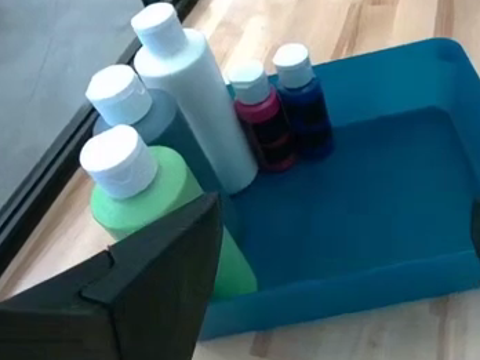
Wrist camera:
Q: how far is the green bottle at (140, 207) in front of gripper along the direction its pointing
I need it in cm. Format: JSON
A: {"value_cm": 8.5}
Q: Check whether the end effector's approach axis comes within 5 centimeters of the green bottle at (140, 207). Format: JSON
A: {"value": false}
